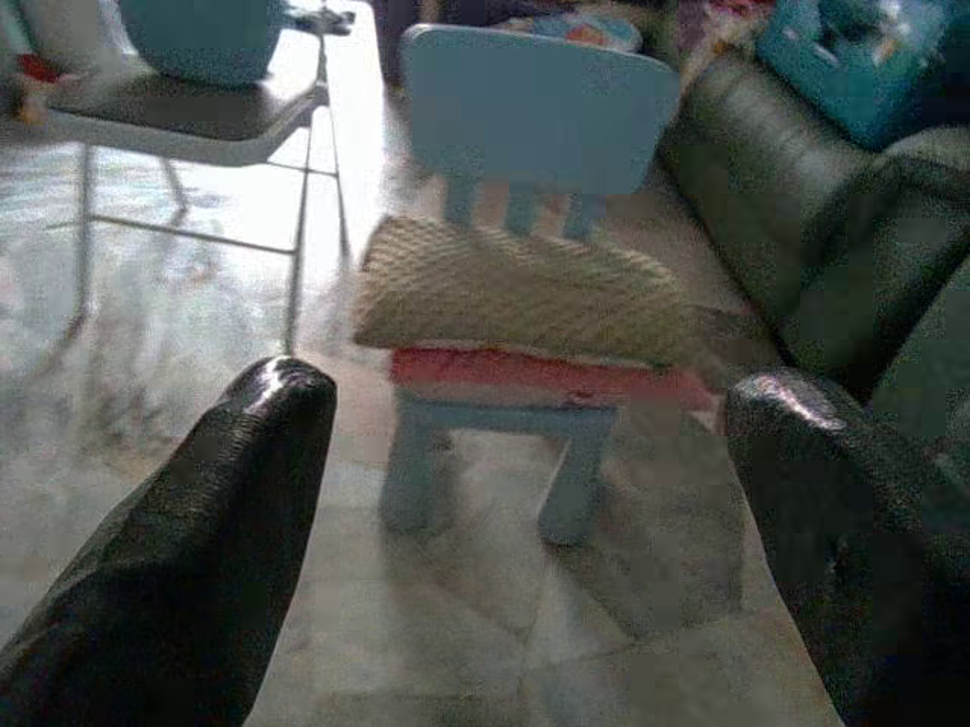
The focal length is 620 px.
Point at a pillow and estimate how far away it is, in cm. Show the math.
Pixel: (443, 283)
Edges: (360, 280), (687, 304)
Size in the image = √((687 − 360)² + (304 − 280)²) = 328 px
Real size ≈ 41.1 cm
Distance = focal length × real size ÷ size in the image = 620 × 41.1 ÷ 328 = 77.7 cm
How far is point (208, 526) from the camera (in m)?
0.062
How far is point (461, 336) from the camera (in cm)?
70.0
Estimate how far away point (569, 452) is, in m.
0.856
